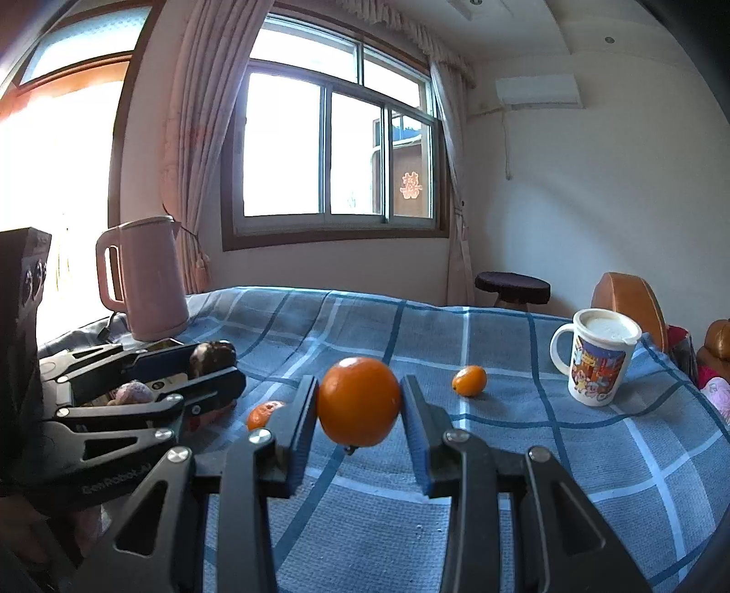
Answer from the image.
Find how much deeper point (x=210, y=264) is than point (x=372, y=543) in this image. (Unit: centimetres) Reply in plain English. -> It's 91.9 centimetres farther away.
How far away from the viewer does point (x=363, y=343) sit in centimetres? Reply in plain English. -> Roughly 39.6 centimetres.
Which one is closer to the lens, point (x=586, y=252) or point (x=461, y=166), in this image? Reply in plain English. -> Point (x=586, y=252) is nearer the lens.
Farther one, point (x=450, y=260) or point (x=163, y=356)? Reply in plain English. -> It's point (x=450, y=260).
